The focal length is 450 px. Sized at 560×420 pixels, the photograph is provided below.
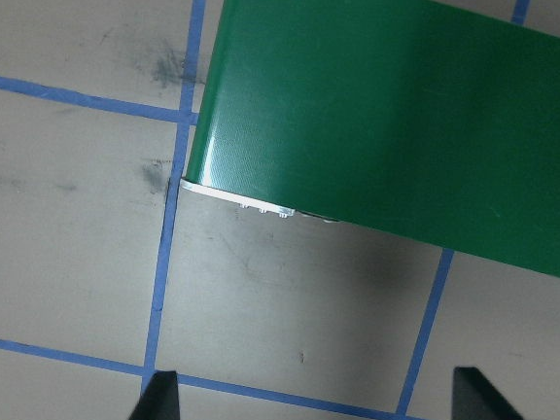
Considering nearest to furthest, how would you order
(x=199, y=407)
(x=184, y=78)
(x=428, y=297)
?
(x=184, y=78), (x=428, y=297), (x=199, y=407)

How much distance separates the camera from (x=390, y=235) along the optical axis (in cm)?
38.3

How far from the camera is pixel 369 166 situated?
0.991 ft

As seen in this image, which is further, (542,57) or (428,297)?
(428,297)

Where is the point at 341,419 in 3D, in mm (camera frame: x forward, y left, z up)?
(422, -58, -198)

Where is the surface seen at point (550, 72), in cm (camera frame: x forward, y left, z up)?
(29.1, -17.5, 8.9)

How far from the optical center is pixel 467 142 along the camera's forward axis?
299 mm

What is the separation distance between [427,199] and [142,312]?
10.40 inches

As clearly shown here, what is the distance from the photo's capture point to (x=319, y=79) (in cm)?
29.3

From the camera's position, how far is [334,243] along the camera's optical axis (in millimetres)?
386

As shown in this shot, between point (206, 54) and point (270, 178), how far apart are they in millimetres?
126

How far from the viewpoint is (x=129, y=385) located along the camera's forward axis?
420mm

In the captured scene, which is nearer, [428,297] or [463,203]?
[463,203]

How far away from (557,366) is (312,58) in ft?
1.163

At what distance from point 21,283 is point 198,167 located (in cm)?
22.3

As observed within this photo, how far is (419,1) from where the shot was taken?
28.1cm

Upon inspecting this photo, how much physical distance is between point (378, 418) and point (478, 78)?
312mm

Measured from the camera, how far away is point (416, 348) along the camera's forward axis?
405mm

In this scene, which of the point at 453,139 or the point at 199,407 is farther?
the point at 199,407

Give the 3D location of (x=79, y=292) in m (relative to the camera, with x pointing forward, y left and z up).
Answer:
(0.401, 0.180, -0.074)

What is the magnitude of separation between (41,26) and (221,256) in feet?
0.766

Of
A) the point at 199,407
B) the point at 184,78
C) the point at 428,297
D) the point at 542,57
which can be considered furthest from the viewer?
the point at 199,407

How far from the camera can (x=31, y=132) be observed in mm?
373
